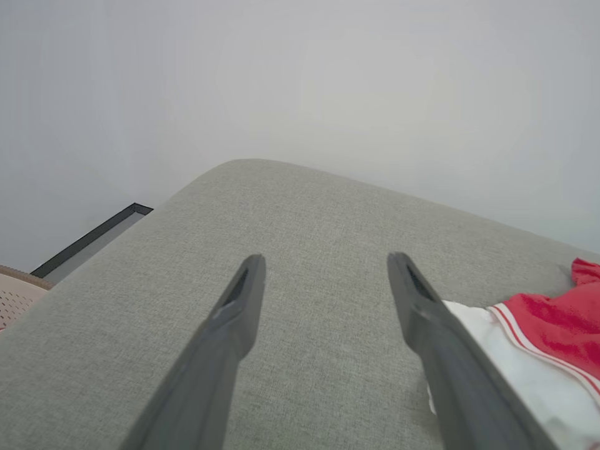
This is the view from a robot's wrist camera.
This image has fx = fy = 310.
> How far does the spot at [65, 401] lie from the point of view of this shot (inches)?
7.5
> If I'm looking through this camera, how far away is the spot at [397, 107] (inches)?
20.4
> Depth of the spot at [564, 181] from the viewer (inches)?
19.7
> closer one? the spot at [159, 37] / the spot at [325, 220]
spot at [325, 220]
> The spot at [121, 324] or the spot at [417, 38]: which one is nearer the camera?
spot at [121, 324]
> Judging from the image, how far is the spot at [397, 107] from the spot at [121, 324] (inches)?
19.7
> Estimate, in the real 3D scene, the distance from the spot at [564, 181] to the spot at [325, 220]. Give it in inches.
18.8
